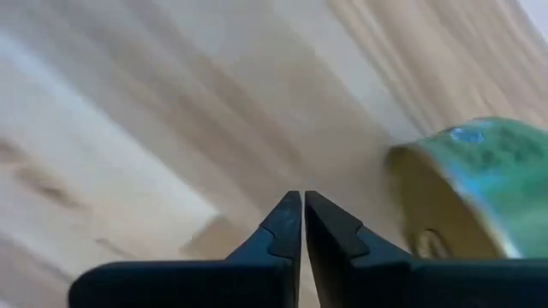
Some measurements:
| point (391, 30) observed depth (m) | 0.118 |
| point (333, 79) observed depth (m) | 0.123 |
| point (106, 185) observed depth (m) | 0.135 |
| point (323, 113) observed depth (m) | 0.127 |
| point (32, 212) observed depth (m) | 0.139 |
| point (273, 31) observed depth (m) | 0.117 |
